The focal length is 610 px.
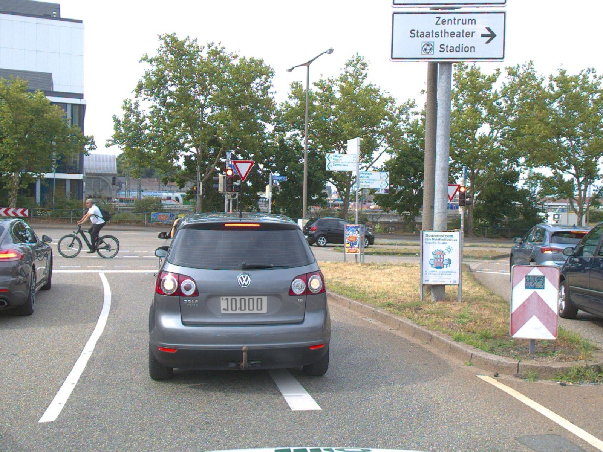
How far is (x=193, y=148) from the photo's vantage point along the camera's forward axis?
156 feet

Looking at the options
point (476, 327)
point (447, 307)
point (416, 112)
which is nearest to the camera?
point (476, 327)

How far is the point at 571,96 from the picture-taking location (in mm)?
53230

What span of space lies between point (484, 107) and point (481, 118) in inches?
91.0

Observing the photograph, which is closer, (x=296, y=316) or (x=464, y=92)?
(x=296, y=316)

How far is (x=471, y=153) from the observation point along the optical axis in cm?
5040

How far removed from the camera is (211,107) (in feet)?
147

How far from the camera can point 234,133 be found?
41.7 meters

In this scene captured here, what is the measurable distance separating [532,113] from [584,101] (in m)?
8.46

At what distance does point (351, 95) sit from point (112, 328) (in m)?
38.1

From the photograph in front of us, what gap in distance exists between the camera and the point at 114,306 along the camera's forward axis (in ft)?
33.8

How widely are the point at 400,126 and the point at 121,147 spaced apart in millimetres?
22109

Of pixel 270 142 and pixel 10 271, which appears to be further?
pixel 270 142

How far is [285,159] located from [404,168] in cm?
1019

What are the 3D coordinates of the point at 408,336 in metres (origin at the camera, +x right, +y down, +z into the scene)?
(1.42, 1.40, 8.08)

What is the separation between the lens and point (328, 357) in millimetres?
5477

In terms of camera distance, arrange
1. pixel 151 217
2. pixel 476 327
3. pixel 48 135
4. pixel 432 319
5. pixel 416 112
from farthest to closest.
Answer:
pixel 416 112
pixel 151 217
pixel 48 135
pixel 432 319
pixel 476 327

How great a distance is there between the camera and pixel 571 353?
21.7 feet

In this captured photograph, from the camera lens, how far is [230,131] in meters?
43.4

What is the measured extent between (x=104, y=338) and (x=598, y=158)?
58.5m

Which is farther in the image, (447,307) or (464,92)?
(464,92)

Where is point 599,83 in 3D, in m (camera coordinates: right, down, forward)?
(25.73, -11.76, 52.97)

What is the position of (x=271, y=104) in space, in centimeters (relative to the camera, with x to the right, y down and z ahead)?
(-210, -809, 4257)
